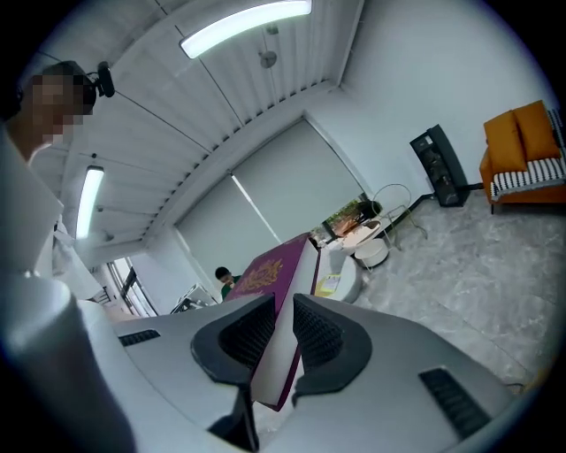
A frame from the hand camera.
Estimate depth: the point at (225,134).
roughly 73.4 inches
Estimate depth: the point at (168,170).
roughly 63.1 inches
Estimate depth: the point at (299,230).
roughly 87.7 inches
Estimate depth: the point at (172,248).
roughly 87.3 inches
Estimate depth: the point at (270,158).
roughly 85.1 inches
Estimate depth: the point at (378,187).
roughly 73.4 inches
